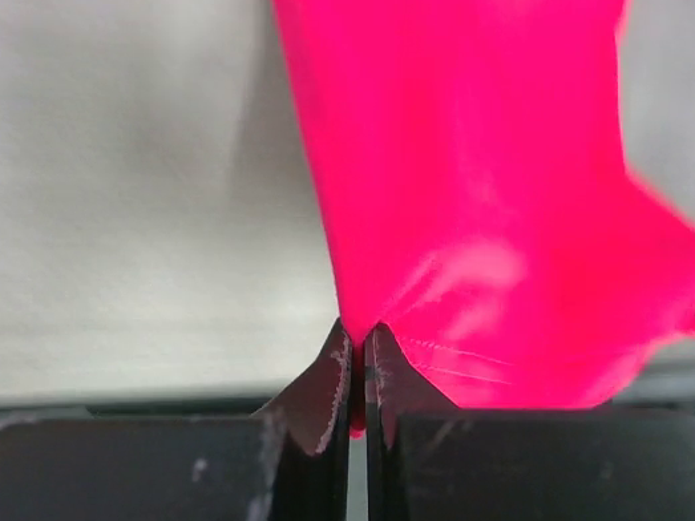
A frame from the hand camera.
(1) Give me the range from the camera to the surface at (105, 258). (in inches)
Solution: The surface at (105, 258) lies at roughly 9.9 inches from the camera.
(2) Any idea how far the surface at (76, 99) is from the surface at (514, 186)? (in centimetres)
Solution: Straight-line distance, the surface at (76, 99) to the surface at (514, 186): 21.7 centimetres.
